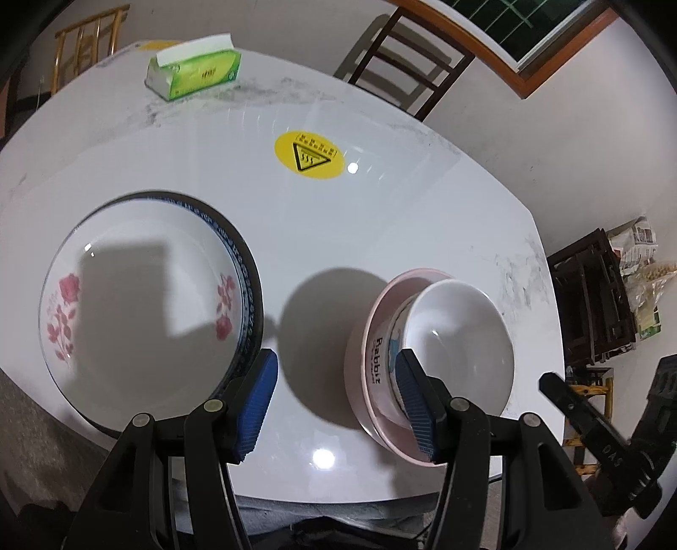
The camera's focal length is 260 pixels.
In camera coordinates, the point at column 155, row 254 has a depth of 18 cm.
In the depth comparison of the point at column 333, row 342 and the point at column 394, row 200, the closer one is the point at column 333, row 342.
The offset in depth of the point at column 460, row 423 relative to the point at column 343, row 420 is -14 cm.
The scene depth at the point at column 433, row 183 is 41 cm.
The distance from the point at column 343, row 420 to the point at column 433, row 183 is 39 cm.
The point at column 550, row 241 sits 155 cm from the camera.
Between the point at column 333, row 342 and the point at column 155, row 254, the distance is 17 cm.
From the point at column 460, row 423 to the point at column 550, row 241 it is 228 cm.
